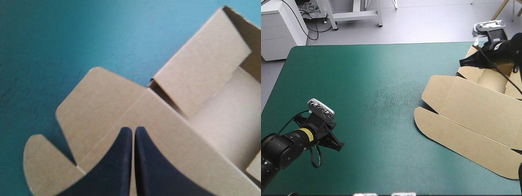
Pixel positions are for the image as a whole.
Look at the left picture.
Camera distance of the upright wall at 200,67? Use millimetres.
About 311 mm.
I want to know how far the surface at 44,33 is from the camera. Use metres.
About 0.454 m.
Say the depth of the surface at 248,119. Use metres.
Estimated at 0.403 m.
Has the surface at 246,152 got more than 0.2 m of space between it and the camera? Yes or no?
yes
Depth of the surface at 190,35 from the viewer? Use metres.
Depth: 0.460 m.
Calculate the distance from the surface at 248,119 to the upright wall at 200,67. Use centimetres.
Close to 18.4 cm.
